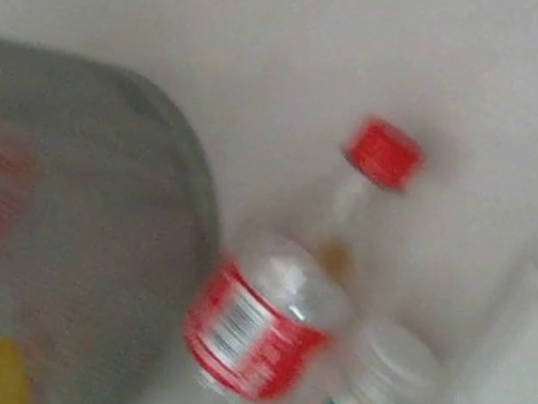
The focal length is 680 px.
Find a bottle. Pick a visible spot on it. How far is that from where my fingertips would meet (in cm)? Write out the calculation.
Where the fingertips would meet: pixel (350, 372), depth ~ 9.4 cm
Bottle: pixel (272, 306), depth ~ 27.9 cm
Forward = object depth - fingertip depth = 27.9 - 9.4 = 18.5 cm
Right of the fingertips ~ -2.9 cm
Down from the fingertips ~ 3.9 cm
Distance = sqrt(forward**2 + right**2 + down**2) = sqrt(18.5**2 + (-2.9)**2 + 3.9**2) = 19.1 cm
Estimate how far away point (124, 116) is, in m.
0.340
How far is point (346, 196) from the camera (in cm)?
30.2
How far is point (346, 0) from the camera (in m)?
0.334
